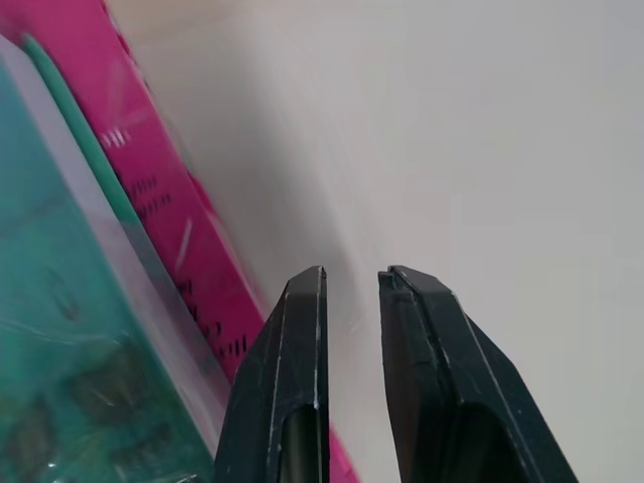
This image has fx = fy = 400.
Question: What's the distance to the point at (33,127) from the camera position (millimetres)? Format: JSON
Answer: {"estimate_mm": 92}

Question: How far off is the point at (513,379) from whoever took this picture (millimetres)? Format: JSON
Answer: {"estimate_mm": 61}

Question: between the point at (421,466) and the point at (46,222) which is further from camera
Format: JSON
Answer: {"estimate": "point at (46,222)"}

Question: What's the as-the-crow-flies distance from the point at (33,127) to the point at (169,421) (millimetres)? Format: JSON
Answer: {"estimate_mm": 75}

